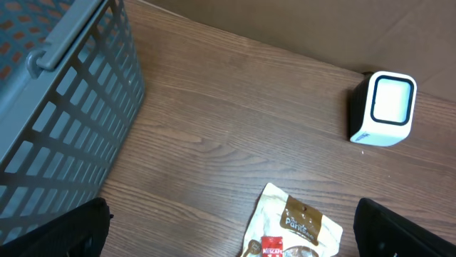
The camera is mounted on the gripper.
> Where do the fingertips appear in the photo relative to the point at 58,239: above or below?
above
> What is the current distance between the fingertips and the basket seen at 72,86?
7.9 inches
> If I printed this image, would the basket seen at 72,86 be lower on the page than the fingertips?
no
